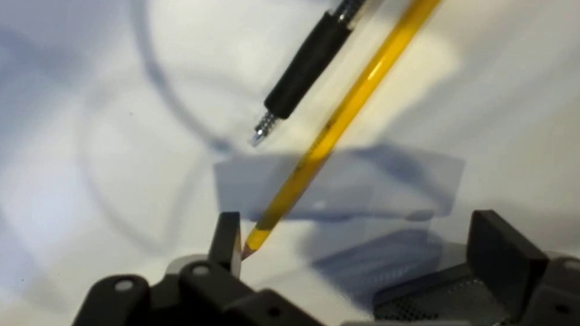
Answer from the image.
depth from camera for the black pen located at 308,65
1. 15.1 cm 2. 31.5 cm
1.

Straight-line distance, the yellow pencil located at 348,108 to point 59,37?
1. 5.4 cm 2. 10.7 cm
2.

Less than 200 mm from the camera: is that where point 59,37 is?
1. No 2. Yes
2.

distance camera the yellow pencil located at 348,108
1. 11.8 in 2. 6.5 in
2.

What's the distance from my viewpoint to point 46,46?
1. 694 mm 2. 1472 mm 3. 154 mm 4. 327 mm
3.

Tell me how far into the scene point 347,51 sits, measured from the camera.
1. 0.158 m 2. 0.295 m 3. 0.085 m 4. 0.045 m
1.

